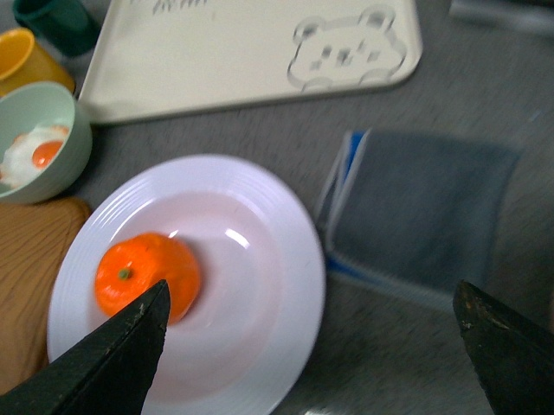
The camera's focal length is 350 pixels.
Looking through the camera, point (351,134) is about 0.282 m away.
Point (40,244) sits 0.334 m from the camera.
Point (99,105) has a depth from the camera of 0.411 m.
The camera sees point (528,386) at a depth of 0.074 m.
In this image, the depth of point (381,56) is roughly 0.331 m.
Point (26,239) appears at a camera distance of 0.343 m.
